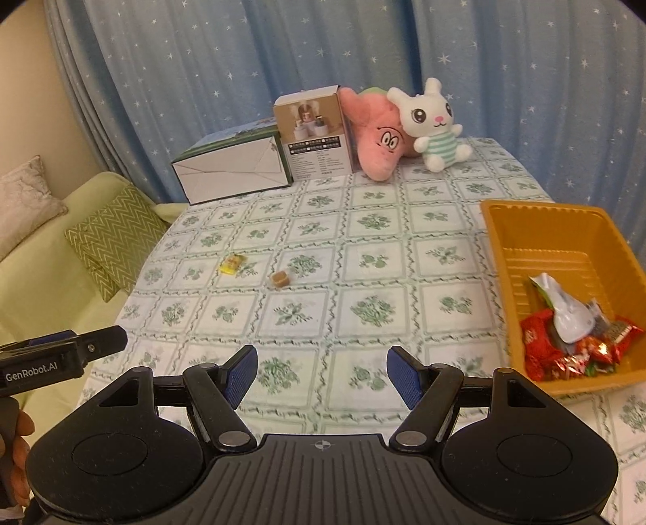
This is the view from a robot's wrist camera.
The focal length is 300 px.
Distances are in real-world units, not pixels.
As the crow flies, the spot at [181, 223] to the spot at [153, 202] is 88.6 cm.
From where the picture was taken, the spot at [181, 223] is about 65.4 cm away.
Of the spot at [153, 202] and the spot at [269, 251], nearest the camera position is the spot at [269, 251].
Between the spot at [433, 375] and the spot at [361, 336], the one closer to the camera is the spot at [433, 375].
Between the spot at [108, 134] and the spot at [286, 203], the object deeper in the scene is the spot at [108, 134].
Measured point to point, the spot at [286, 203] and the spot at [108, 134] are 126.1 cm apart.
